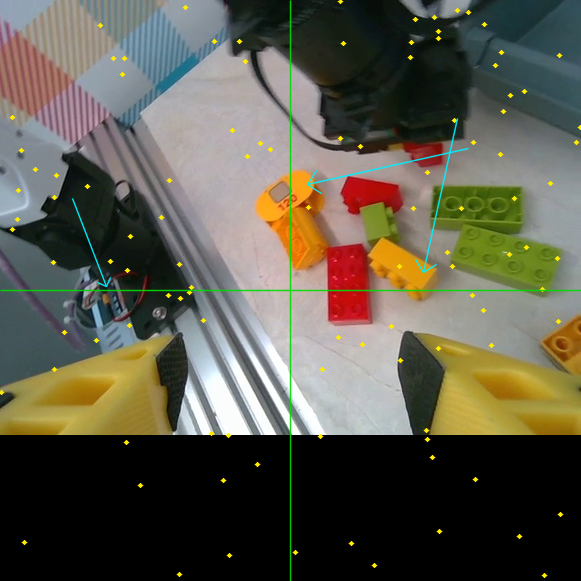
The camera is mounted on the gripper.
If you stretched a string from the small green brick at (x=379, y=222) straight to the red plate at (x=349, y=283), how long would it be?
0.055m.
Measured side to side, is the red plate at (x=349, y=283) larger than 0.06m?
Nope.
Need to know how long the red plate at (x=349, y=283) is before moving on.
0.064m.
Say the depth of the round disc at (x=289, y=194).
0.336m.
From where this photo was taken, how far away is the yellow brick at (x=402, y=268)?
0.264m.
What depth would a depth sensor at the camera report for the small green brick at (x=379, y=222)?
0.287m.
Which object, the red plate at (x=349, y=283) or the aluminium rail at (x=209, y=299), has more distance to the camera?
The aluminium rail.
